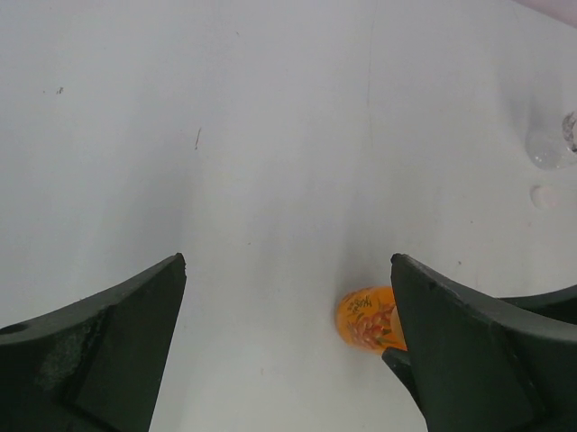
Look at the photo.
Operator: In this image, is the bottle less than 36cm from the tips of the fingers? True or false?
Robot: true
